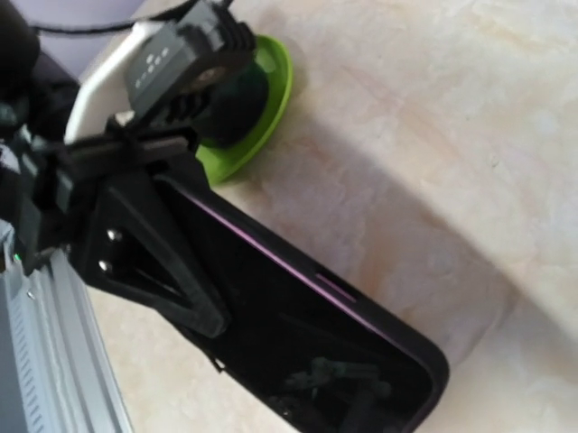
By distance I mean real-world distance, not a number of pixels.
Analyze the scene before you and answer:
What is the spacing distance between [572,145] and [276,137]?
20.2 centimetres

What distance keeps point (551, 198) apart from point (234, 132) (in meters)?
0.224

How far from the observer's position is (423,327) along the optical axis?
0.230 meters

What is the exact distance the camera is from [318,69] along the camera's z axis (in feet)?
1.144

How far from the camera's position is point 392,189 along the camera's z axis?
0.891 ft

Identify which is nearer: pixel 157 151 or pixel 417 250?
pixel 157 151

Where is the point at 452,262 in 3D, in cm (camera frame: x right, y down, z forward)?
(8.9, 2.4, 23.4)

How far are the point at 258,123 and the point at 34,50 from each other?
178 millimetres

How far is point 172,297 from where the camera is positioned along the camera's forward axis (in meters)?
0.205

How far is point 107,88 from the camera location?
7.18 inches

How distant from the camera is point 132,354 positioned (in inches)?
13.38

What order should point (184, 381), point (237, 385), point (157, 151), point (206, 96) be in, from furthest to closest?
1. point (184, 381)
2. point (237, 385)
3. point (157, 151)
4. point (206, 96)

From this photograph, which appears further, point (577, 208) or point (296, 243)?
point (296, 243)

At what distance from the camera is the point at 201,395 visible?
28.9cm

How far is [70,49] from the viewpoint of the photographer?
24.48 inches

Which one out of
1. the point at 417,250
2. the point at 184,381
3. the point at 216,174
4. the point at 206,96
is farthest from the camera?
the point at 216,174

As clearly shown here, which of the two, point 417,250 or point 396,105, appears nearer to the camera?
point 417,250

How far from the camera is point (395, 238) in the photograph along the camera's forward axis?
25.8cm

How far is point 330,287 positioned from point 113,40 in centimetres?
59.3

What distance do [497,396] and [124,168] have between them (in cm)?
20.0

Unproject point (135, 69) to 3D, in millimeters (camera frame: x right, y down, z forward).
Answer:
(-58, -57, 170)

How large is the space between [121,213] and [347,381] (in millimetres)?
114

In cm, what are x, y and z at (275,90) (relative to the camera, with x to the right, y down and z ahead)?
(-0.7, -9.8, 35.0)
